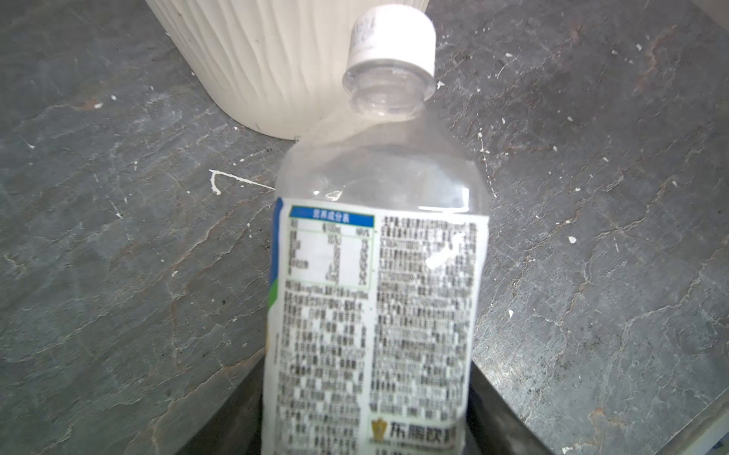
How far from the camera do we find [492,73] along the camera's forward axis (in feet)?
1.01

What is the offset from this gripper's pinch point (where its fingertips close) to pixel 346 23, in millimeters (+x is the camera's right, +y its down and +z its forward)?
(-9, -156, 55)

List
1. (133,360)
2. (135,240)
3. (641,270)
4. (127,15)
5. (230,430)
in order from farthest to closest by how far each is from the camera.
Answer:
(127,15) → (641,270) → (135,240) → (133,360) → (230,430)

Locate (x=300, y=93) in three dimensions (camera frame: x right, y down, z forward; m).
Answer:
(-0.047, -0.084, 0.189)

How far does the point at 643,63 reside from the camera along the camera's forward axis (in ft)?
1.14

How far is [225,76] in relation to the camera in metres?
0.18

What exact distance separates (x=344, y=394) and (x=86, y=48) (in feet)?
1.29

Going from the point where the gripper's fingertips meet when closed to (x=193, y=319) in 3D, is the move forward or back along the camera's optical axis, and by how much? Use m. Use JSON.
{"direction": "forward", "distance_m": 0.095}

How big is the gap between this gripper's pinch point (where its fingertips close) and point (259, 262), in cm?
14.2

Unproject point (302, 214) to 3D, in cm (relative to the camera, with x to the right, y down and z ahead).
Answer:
(-1.5, 0.0, 6.4)

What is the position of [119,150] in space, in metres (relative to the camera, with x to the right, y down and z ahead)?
(-0.217, -0.054, 0.226)

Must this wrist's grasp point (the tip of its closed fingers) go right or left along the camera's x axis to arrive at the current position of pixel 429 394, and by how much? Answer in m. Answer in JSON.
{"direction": "right", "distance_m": 0.016}

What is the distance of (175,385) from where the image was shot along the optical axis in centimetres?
17.5

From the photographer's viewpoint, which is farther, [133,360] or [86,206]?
[86,206]

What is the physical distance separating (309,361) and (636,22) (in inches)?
23.70

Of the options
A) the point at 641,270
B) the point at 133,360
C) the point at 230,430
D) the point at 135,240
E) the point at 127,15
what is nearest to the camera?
the point at 230,430

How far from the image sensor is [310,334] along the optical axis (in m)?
0.06

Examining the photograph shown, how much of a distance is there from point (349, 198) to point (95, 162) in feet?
0.92

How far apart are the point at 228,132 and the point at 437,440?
266 mm

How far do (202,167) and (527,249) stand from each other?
0.30 m

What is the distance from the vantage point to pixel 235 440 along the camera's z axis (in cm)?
5.7

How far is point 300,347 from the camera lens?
6.2 cm

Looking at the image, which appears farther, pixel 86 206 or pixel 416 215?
pixel 86 206

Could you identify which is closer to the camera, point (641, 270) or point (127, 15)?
point (641, 270)

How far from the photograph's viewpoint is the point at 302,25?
0.468 feet

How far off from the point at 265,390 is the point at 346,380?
2.1cm

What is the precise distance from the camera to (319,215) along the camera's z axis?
2.53 inches
